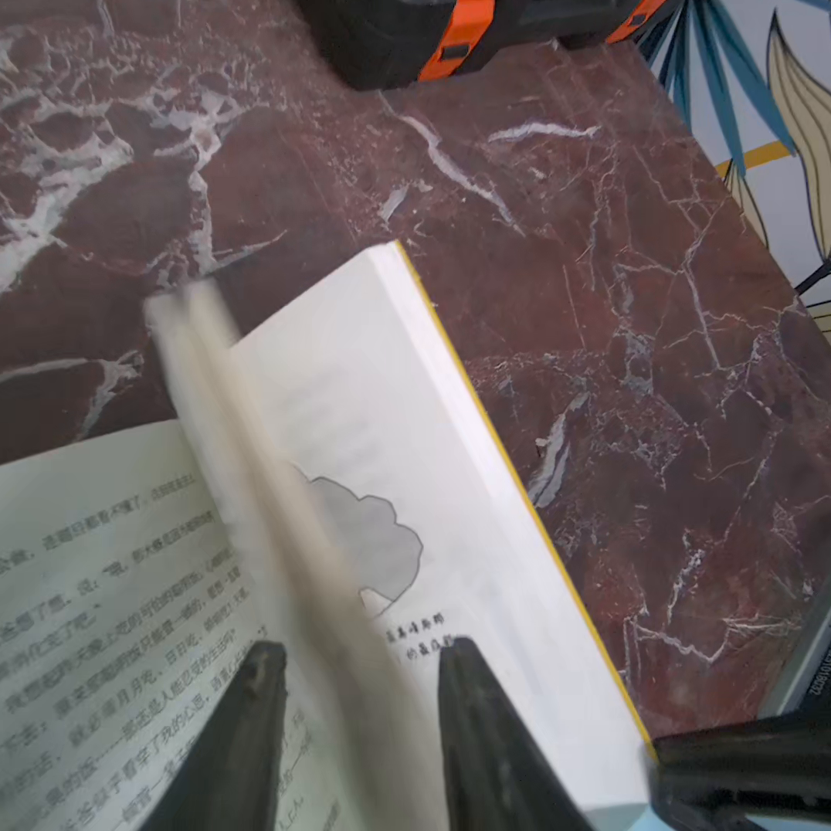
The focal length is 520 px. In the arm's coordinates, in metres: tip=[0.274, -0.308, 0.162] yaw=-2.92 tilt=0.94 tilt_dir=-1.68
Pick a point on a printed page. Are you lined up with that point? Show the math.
Printed page: pixel (364, 395)
Where the gripper would land if lowered vertically: (220, 624)
Gap right in the picture ≈ 0.013 m
Gap up in the picture ≈ 0.059 m
Picture right, in the arm's axes = (cos(yaw), sin(yaw)) = (cos(-2.92), sin(-2.92)) = (-0.976, -0.220)
Picture up, in the arm's axes = (-sin(yaw), cos(yaw)) = (0.220, -0.976)
Move = gap right × picture right + gap up × picture up = 0.013 × (-0.976, -0.220) + 0.059 × (0.220, -0.976) = (0.000, -0.060) m
Goal = tip + move = (0.274, -0.308) + (0.000, -0.060) = (0.274, -0.368) m
Length of the move = √(0.000² + (-0.060)²) = 0.060 m
Lined up (within 0.02 m)? 0.060 ≥ 0.02, so no
